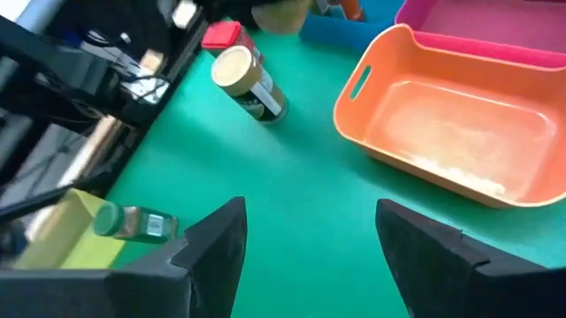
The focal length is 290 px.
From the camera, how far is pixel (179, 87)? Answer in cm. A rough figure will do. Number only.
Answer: 58
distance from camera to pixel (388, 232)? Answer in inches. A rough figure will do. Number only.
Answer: 4
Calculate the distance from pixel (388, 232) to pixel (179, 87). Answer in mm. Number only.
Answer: 566
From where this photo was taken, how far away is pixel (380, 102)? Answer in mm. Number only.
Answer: 370
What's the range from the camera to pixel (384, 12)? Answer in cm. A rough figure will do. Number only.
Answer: 43
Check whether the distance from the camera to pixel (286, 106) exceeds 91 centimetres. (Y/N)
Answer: N.
